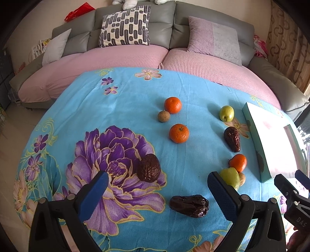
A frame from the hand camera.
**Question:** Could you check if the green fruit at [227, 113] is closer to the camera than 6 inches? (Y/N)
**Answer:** N

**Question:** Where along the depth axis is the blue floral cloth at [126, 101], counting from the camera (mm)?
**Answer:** 275 millimeters

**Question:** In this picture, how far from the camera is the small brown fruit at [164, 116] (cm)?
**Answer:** 23 centimeters

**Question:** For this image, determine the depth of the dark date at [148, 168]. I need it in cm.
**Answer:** 16 centimeters

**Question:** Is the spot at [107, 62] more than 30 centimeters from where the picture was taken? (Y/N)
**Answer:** Y

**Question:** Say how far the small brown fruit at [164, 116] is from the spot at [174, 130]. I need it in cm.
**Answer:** 4 centimeters

